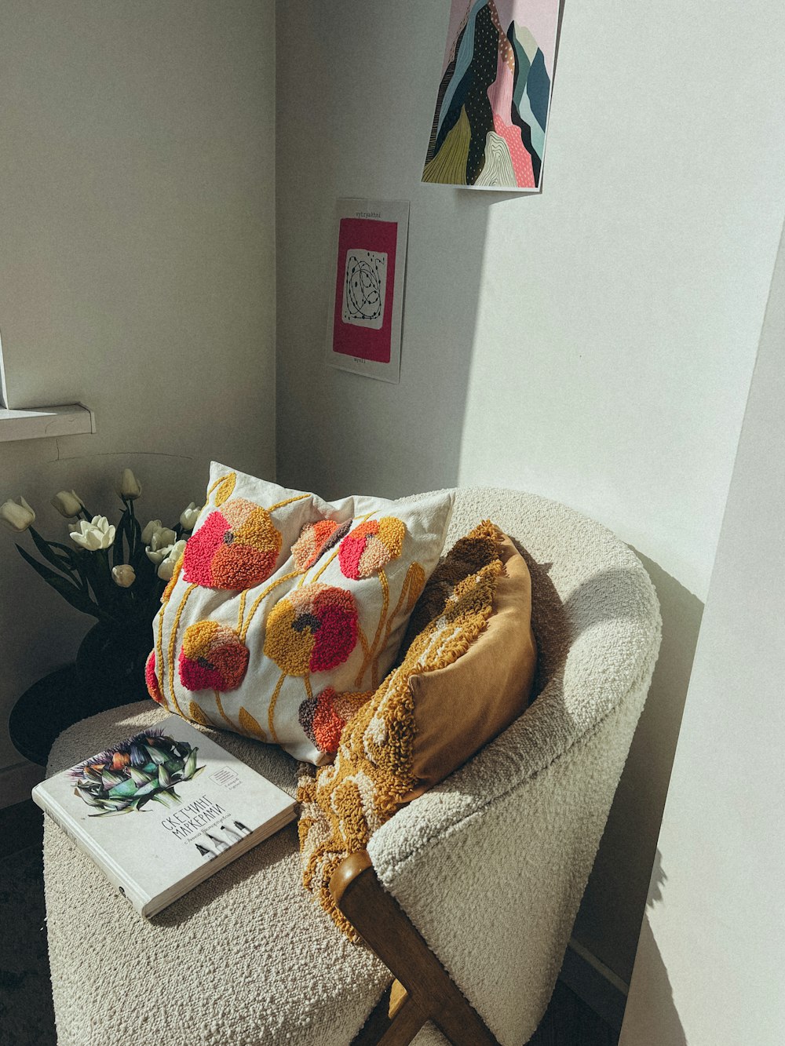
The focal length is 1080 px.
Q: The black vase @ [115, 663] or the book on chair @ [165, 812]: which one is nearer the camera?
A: The book on chair.
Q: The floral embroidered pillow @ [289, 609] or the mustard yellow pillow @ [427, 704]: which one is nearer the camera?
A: The mustard yellow pillow.
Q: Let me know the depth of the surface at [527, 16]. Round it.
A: Approx. 142 cm.
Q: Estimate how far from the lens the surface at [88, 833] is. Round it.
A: Approx. 127 cm.
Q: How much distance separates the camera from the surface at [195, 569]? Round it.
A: Approx. 146 cm.
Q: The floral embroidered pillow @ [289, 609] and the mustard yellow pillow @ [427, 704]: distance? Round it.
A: Approx. 32 cm.
